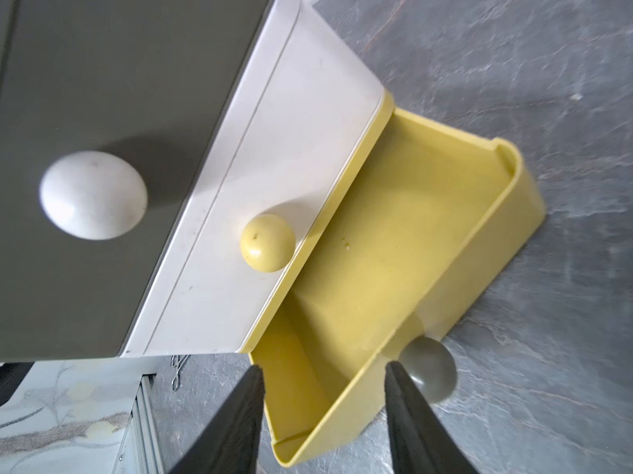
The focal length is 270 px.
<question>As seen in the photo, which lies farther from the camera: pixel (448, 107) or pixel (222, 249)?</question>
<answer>Pixel (448, 107)</answer>
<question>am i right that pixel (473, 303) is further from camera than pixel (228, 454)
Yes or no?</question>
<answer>Yes</answer>
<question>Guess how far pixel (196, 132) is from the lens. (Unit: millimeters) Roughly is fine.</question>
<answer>103 mm</answer>
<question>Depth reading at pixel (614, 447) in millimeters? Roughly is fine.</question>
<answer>110 mm</answer>
